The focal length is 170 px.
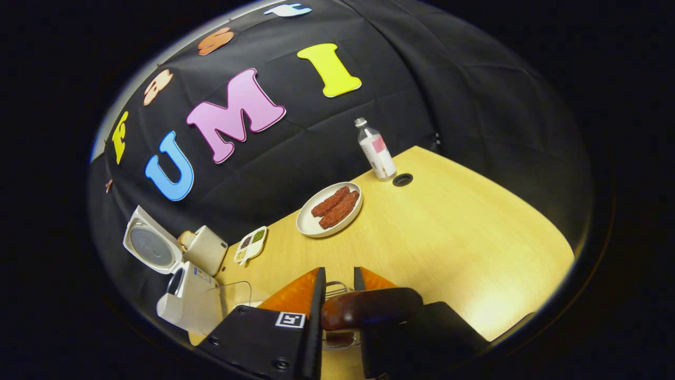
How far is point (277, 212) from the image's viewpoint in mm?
686

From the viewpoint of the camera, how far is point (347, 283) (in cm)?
25.3

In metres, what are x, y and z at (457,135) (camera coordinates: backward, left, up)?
(-0.572, -0.529, 0.298)

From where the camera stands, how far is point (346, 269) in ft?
0.919

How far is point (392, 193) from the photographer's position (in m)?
0.393

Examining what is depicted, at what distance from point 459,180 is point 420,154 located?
0.198 metres

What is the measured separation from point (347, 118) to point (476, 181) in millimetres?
495

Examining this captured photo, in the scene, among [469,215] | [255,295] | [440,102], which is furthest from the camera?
[440,102]

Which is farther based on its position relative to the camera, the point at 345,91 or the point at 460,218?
the point at 345,91

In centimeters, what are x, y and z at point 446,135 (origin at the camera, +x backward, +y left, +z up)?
(-63.0, -50.1, 31.3)

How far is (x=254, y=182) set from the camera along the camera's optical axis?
2.001ft

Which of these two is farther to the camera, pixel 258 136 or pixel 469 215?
pixel 258 136

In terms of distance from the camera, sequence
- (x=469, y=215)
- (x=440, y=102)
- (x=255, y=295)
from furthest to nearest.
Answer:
1. (x=440, y=102)
2. (x=255, y=295)
3. (x=469, y=215)

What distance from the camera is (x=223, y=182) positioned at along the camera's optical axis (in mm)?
579

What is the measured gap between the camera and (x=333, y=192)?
0.528m

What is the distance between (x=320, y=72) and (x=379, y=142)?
0.413 meters

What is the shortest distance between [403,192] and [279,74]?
2.025ft

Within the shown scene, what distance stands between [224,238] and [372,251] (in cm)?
76.1

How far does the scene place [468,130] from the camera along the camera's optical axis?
50.7 cm

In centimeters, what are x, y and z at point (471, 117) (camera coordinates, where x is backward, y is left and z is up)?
(-45.2, -53.1, 35.1)

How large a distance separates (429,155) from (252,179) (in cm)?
62.7

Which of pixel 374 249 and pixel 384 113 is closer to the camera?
pixel 374 249

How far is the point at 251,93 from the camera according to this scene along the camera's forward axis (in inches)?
17.70
